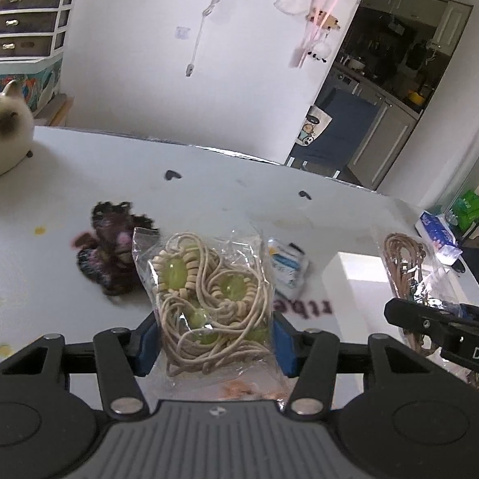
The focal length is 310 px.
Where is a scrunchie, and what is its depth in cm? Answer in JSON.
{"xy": [114, 250], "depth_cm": 28.9}
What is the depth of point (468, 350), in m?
0.10
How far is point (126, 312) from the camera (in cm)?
29.3
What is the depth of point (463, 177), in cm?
155.3
